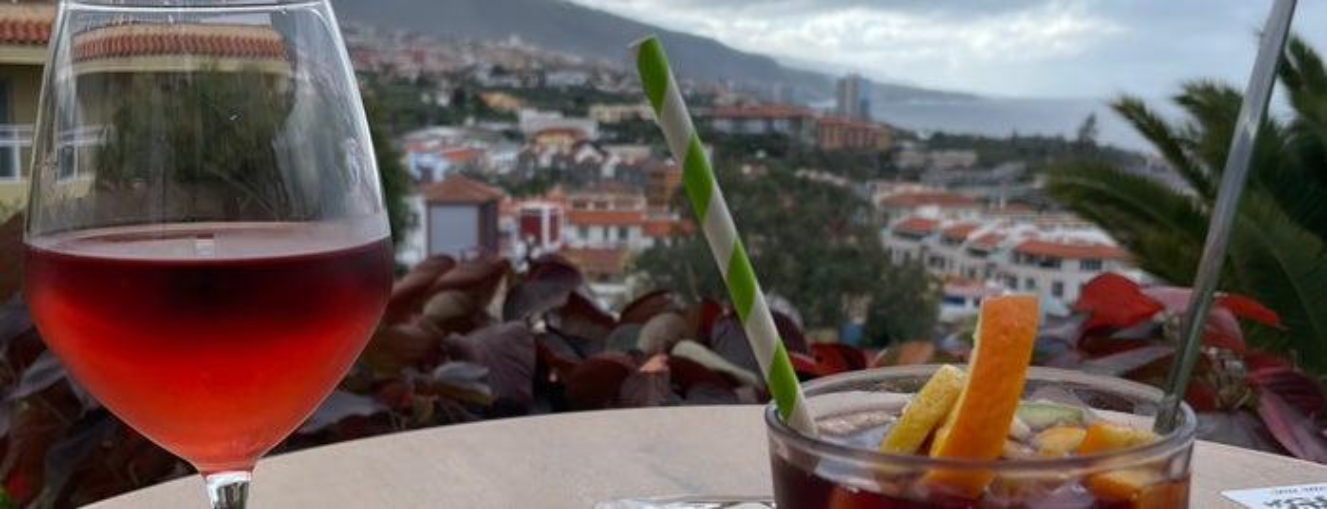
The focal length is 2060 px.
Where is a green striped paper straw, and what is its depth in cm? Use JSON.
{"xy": [722, 234], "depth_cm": 50.4}
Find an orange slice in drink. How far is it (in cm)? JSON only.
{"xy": [988, 392], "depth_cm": 49.6}
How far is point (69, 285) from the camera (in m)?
0.504
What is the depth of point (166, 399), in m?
0.506
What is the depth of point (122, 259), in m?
0.500
